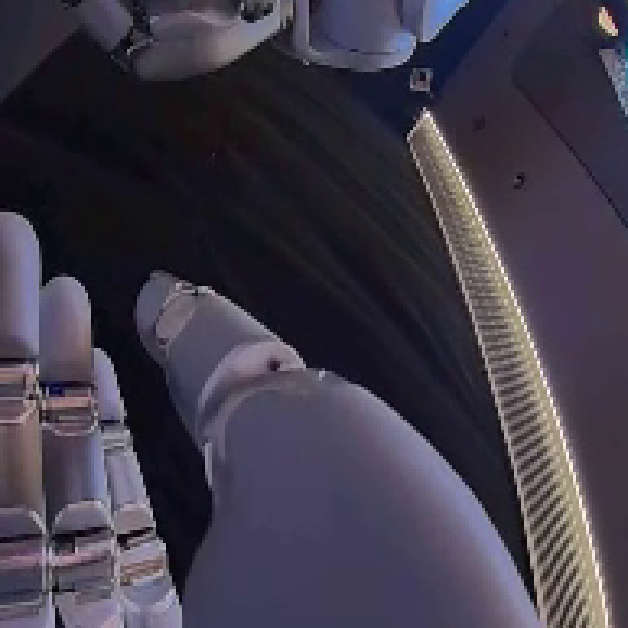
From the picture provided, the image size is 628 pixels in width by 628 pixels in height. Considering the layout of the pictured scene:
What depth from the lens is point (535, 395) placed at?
1.51 meters

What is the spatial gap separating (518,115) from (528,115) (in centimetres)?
6.0

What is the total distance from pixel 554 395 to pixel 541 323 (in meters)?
0.24

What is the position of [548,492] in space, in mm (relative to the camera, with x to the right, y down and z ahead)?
(799, 419, 1333)

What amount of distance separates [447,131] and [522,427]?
150.0 cm

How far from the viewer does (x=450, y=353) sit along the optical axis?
5.157ft

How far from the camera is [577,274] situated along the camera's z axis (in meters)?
1.52

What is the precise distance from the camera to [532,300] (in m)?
1.67

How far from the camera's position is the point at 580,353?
142.0cm

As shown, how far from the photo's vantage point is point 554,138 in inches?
70.58

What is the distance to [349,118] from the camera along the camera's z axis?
217.5cm

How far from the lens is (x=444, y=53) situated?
254.7 cm

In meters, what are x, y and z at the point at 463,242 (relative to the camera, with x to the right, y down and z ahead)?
(0.706, -0.289, 2.087)

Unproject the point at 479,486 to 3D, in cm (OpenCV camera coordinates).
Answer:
(52.0, 39.0, 127.0)

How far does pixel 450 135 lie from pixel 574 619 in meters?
2.02

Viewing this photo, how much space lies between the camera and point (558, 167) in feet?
5.70
